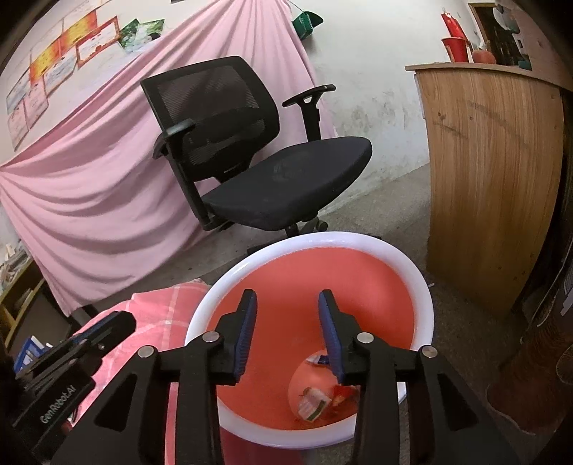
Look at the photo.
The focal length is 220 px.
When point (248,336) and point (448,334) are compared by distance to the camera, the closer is point (248,336).
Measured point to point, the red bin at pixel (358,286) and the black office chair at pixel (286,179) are 0.295 m apart.
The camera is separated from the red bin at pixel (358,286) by 0.286 m.
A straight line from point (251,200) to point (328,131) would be 0.762 m long.
